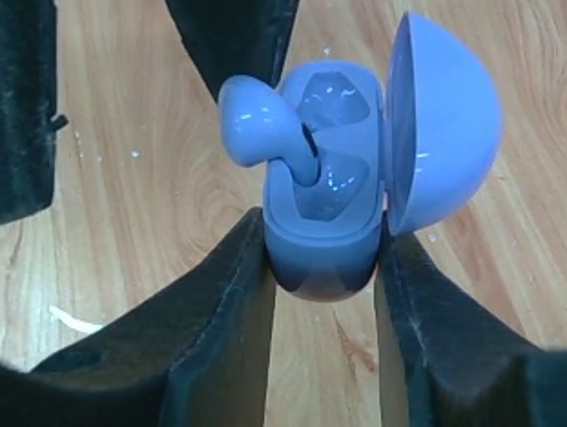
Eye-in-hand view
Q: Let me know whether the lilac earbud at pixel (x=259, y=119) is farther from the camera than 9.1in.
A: No
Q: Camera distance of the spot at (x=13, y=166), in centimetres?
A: 9.3cm
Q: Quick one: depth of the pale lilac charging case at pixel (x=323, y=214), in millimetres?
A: 120mm
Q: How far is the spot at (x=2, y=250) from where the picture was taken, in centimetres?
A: 28.7cm
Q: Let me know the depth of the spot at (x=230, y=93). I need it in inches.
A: 4.8in
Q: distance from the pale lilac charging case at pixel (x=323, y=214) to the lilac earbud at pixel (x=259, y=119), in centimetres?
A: 1.9cm
